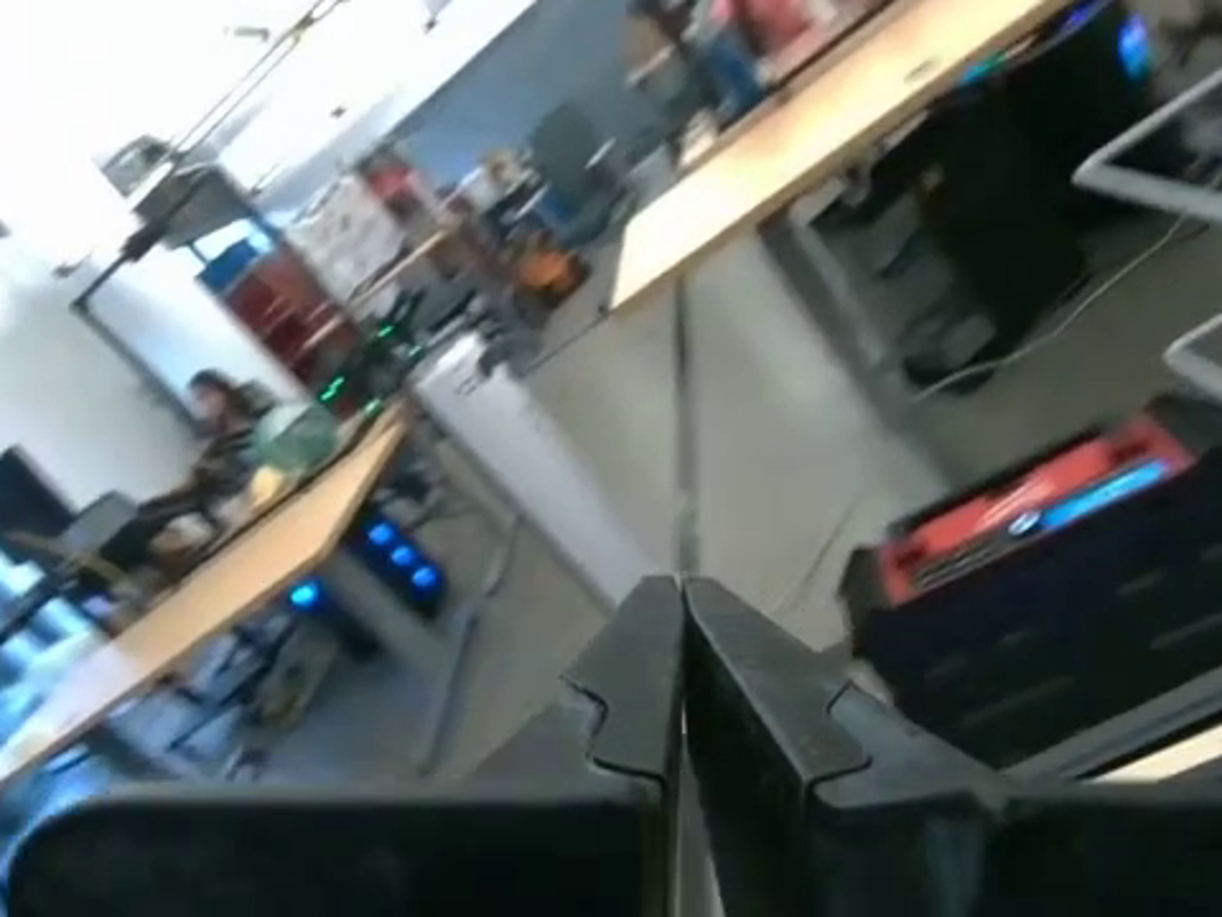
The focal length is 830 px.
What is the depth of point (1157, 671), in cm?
103.6
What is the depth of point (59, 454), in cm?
411.6
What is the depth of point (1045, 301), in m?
2.075
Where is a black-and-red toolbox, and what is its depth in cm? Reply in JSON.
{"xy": [1103, 571], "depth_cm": 99.9}
